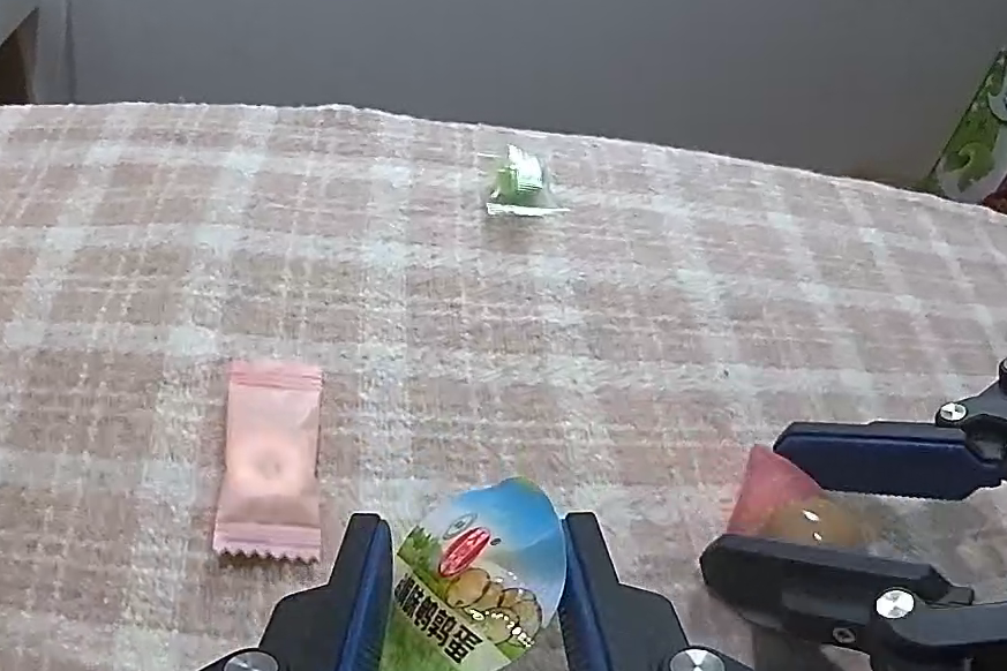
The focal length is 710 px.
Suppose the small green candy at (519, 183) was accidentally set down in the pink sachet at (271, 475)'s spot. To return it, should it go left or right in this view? right
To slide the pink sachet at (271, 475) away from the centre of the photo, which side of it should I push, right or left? right
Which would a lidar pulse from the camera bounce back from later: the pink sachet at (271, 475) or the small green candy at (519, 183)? the small green candy
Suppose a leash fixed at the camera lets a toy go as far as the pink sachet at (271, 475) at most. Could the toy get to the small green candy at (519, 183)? no
